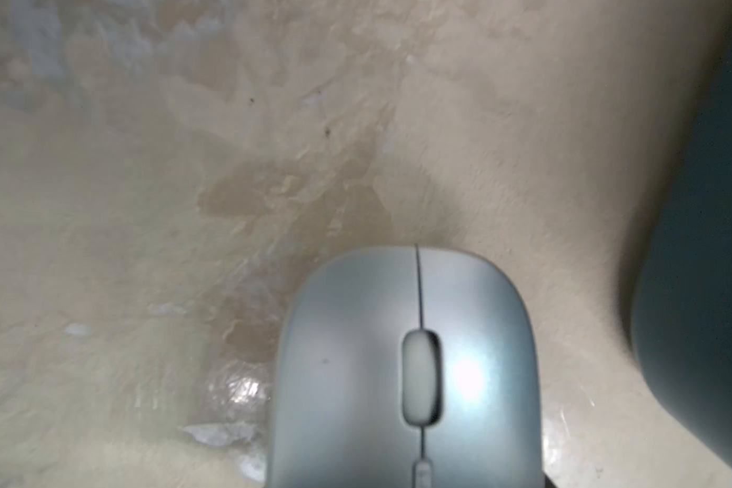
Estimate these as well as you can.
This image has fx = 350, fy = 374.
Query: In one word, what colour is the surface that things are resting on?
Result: Beige
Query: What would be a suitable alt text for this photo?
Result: A silver-grey computer mouse lies on a worn beige surface, with a dark teal object at the right edge.
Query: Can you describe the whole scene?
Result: A silver-grey computer mouse with a scroll wheel sits at the bottom of the view, partly cut off by the frame. The surface beneath it is beige, patchy and shiny in places. A smooth dark teal object with a rounded edge is partly visible on the right.
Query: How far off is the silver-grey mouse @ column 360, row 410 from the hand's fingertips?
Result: Approx. 1.6 in
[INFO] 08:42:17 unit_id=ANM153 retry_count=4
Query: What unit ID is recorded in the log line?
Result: The unit ID recorded is ANM153.
